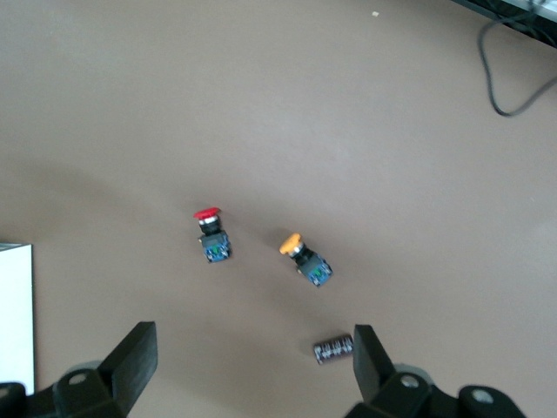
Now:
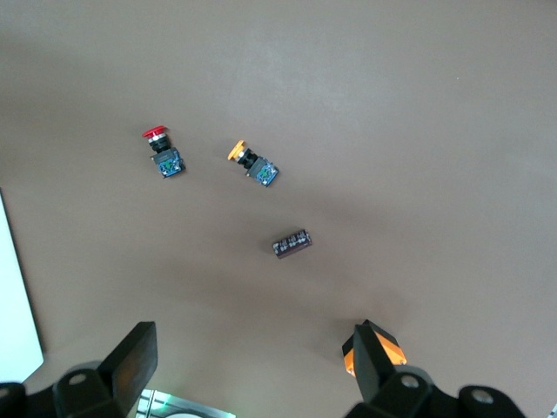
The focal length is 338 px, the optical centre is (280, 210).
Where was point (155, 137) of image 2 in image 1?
[207, 219]
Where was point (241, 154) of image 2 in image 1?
[296, 250]
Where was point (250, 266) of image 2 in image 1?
[285, 366]
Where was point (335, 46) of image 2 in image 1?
[408, 152]
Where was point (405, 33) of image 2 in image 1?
[482, 149]
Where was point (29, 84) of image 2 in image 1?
[87, 148]
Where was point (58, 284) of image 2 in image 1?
[71, 356]
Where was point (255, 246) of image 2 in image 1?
[294, 345]
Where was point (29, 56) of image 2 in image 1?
[93, 122]
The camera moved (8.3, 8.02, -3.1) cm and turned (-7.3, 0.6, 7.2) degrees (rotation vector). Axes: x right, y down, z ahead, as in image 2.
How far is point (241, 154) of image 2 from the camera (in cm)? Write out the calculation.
In image 1: (296, 250)
Lens distortion: small
Corrected for the turn = (296, 250) rotated by (7.3, -0.6, -7.2) degrees = (295, 205)
Disparity in x = 295 - 241 = 54 px
Pixels from centre = 295 - 280 = 15 px
Depth = (focal length · move right - pixels from centre · move ahead) / disparity = (338 · 8.3 - 15 · (-3.1)) / 54 = (2805.4 - (-46.5)) / 54 = 2851.9 / 54 = 52.8 cm
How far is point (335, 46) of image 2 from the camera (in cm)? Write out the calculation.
In image 1: (408, 152)
Lens distortion: small
Corrected for the turn = (408, 152) rotated by (7.3, -0.6, -7.2) degrees = (397, 91)
Disparity in x = 397 - 335 = 62 px
Pixels from centre = 397 - 280 = 117 px
Depth = (focal length · move right - pixels from centre · move ahead) / disparity = (338 · 8.3 - 117 · (-3.1)) / 62 = (2805.4 - (-362.7)) / 62 = 3168.1 / 62 = 51.1 cm
